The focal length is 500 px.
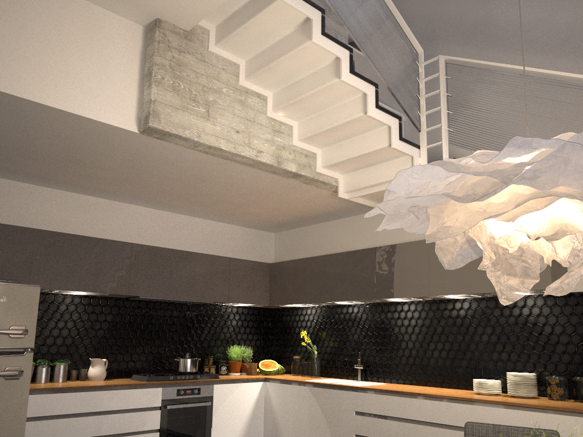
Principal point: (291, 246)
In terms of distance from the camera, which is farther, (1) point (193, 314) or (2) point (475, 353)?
(1) point (193, 314)

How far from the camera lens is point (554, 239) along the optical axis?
1516 millimetres

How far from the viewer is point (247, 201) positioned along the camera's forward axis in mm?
5271

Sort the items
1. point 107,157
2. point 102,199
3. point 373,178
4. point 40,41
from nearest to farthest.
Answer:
1. point 40,41
2. point 107,157
3. point 373,178
4. point 102,199

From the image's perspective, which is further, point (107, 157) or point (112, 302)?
point (112, 302)

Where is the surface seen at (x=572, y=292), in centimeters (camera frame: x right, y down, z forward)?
(223, 37, 401)

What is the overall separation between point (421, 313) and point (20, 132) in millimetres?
3793

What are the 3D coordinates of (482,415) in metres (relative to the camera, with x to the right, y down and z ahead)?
(1.43, 1.27, 3.78)

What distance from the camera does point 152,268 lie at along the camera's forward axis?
5.17 m

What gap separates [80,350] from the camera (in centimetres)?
492

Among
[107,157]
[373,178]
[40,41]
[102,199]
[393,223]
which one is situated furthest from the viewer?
[102,199]

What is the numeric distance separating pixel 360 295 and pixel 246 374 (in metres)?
1.84

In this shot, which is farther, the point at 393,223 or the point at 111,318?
the point at 111,318

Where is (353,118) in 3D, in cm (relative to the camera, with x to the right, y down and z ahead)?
(48, -99, 390)

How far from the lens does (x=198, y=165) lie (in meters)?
4.22

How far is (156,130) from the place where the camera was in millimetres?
3492

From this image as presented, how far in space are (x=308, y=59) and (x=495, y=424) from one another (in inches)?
107

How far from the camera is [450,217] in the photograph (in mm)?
1687

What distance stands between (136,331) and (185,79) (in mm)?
2826

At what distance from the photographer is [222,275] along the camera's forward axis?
18.8ft

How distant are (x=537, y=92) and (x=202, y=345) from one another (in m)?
4.24

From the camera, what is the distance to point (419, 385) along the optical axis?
16.0 ft

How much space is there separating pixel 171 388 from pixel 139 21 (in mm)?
3241
